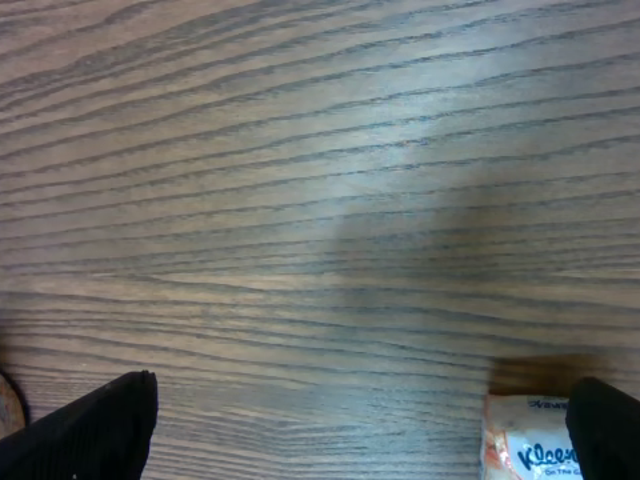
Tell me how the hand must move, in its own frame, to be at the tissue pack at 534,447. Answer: Right 0.060 meters; down 0.058 meters; forward 0.035 meters
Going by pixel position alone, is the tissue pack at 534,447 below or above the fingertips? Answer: Below
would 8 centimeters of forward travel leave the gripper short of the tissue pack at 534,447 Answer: Nope
